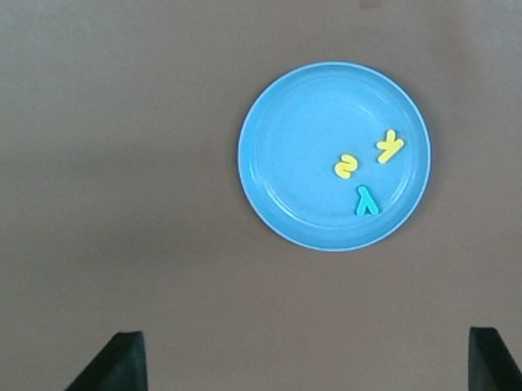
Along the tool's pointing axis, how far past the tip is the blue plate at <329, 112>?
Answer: Approximately 418 millimetres.
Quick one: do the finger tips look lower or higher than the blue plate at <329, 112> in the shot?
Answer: Lower.
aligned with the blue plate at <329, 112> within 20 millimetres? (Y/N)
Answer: N.
